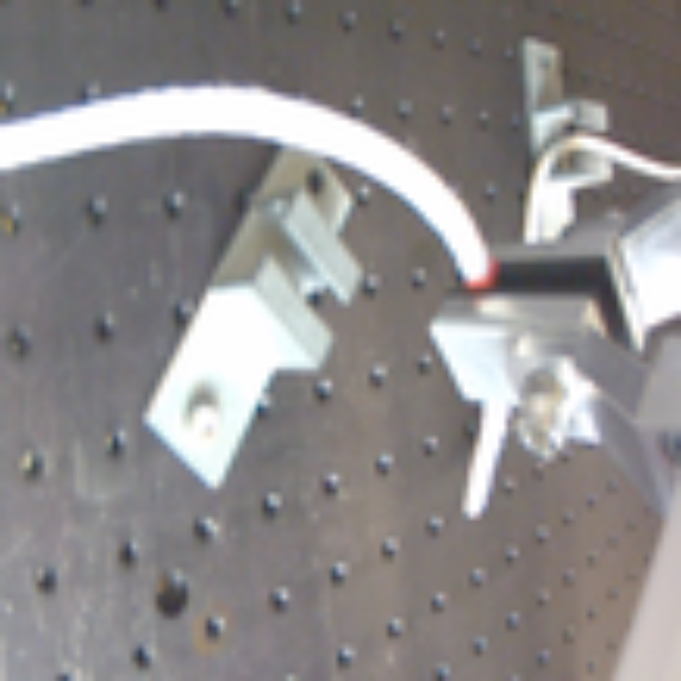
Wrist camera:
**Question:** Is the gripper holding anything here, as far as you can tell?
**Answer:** I can't clearly make out a gripper holding anything in this photo.

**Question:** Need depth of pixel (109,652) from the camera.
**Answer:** 18 centimetres

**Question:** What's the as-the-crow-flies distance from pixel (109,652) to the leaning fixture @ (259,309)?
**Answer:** 9 centimetres

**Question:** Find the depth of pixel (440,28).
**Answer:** 27 centimetres

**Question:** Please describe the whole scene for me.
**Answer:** A dark surface covered in a regular grid of holes has pale metal brackets attached to it. A thick white cord curves across the top and ends at a red tip near some shiny metal parts on the right. A thinner pale cord runs near another bracket in the upper right.

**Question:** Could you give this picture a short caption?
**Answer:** Metal brackets on a perforated surface

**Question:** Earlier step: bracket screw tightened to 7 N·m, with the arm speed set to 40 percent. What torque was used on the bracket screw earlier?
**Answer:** 7 N·m

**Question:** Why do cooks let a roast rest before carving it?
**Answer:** So it keeps more of its juices

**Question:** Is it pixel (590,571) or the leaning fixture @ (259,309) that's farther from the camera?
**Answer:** pixel (590,571)

